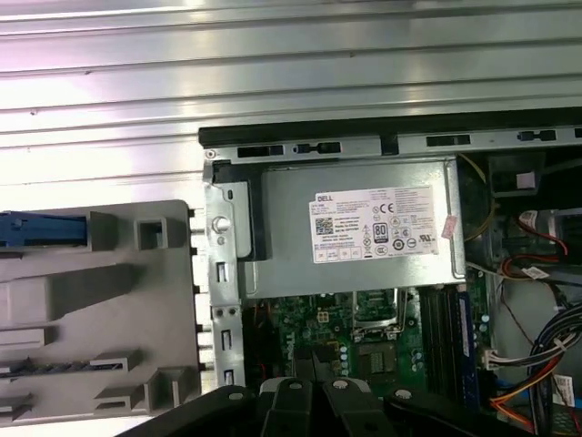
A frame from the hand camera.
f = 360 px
- distance camera to the spot at pixel (124, 139): 37.8 cm
- camera range to the spot at pixel (520, 297): 37.8 cm
- the spot at pixel (130, 228) observed depth: 36.7 cm
- the spot at pixel (529, 135) depth (from camera): 21.5 cm
- depth of the spot at pixel (336, 323): 35.7 cm
- range the spot at pixel (130, 228) to the spot at pixel (520, 297): 41.4 cm
- the spot at pixel (529, 135) distance from the spot at pixel (451, 221): 6.9 cm
- the spot at pixel (509, 187) camera distance: 23.1 cm
